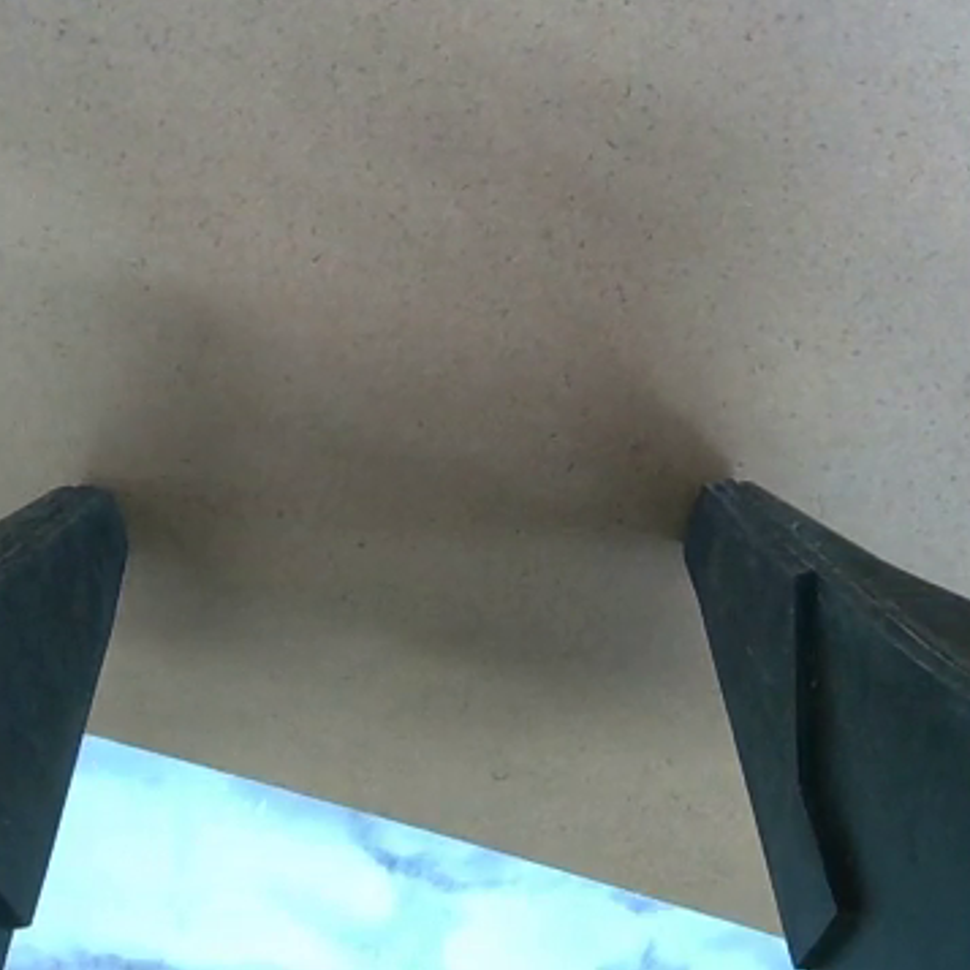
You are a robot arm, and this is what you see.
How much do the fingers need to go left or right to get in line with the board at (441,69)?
Right 0.2 inches.
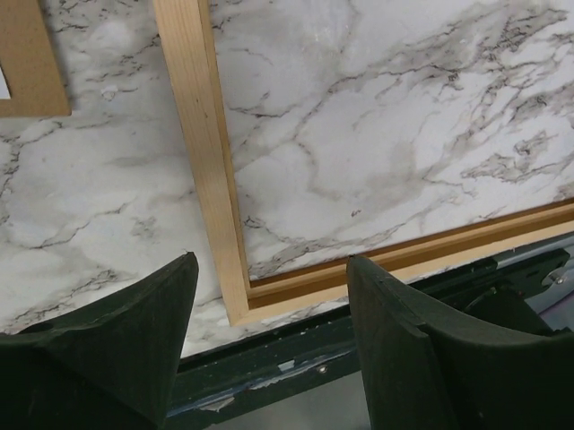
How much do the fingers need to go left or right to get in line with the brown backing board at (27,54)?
Left 3.4 inches.
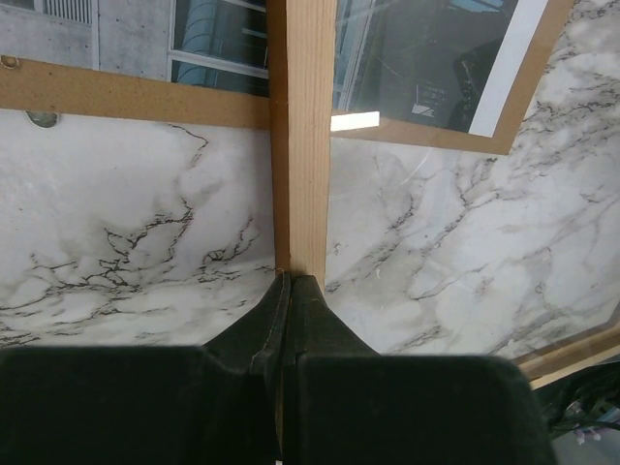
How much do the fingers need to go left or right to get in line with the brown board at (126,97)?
Left 1.9 inches.
